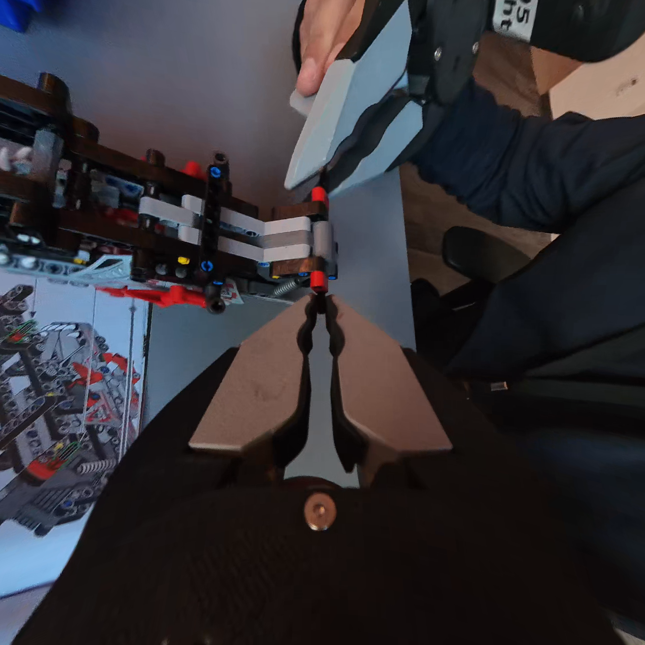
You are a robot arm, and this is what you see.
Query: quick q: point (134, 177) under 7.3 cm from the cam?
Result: no
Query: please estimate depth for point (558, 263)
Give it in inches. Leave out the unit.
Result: 11.8
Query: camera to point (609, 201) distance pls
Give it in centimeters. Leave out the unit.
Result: 28.2
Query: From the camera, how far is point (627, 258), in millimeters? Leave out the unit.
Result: 252
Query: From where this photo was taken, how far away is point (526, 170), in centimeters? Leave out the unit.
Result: 34.1
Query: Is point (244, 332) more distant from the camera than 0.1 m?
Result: yes
